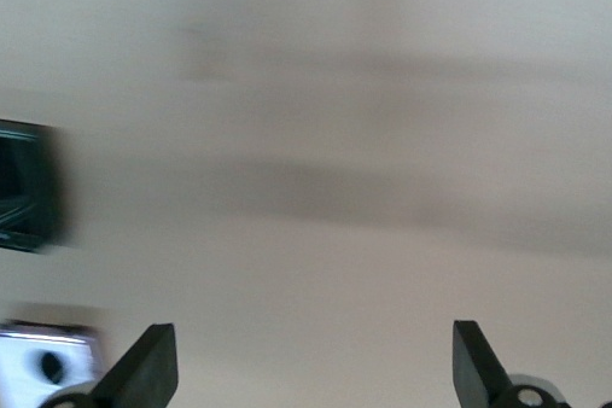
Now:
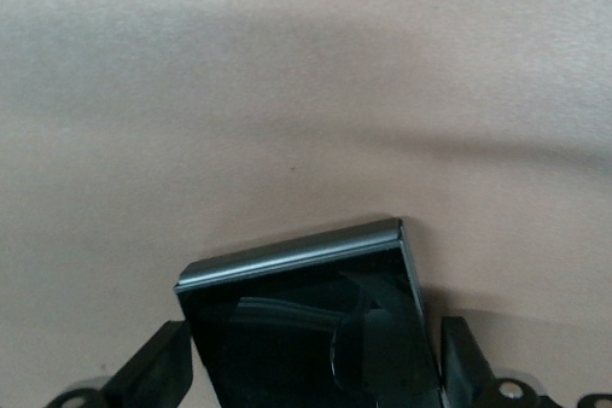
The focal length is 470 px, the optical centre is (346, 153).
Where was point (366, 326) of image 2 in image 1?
[1, 158]
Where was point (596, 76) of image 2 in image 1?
[74, 24]
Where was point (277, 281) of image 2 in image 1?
out of view
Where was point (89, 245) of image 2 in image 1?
out of view
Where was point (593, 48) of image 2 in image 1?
[67, 11]
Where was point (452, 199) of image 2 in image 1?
[35, 93]
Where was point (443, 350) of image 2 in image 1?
on the gripper
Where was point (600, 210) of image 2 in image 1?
[99, 92]
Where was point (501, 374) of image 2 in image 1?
on the gripper
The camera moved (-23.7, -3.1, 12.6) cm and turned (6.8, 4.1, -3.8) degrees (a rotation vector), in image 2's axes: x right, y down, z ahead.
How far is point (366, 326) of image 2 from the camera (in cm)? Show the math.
In image 1: (1, 158)
Lens distortion: small
With the camera's turn undone = (1, 158) rotated by (-6.8, -4.1, 3.8) degrees = (-57, 190)
Disparity in x = -57 − 366 = -423 px
Pixels from centre = -57 − 346 = -403 px
Depth = (focal length × move right − pixels from centre × move ahead) / disparity = (470 × (-23.7) − (-403) × 12.6) / (-423) = (-11139 − (-5077.8)) / (-423) = -6061.2 / (-423) = 14.3 cm
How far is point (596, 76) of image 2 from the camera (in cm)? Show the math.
In image 1: (74, 24)
Lens distortion: small
With the camera's turn undone = (74, 24) rotated by (-6.8, -4.1, 3.8) degrees = (43, 59)
Disparity in x = 43 − 596 = -553 px
Pixels from centre = 43 − 346 = -303 px
Depth = (focal length × move right − pixels from centre × move ahead) / disparity = (470 × (-23.7) − (-303) × 12.6) / (-553) = (-11139 − (-3817.8)) / (-553) = -7321.2 / (-553) = 13.2 cm
